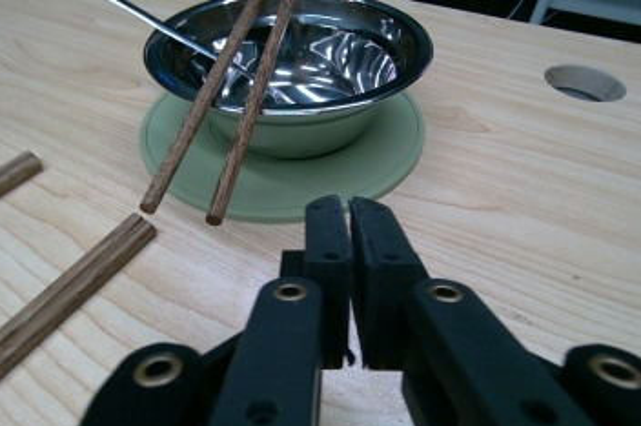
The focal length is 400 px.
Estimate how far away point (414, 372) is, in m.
0.074
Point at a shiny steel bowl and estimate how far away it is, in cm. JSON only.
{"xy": [354, 53], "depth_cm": 22.5}
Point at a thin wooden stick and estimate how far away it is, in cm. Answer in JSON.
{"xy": [6, 348], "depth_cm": 13.4}
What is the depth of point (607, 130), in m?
0.231
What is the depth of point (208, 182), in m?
0.192
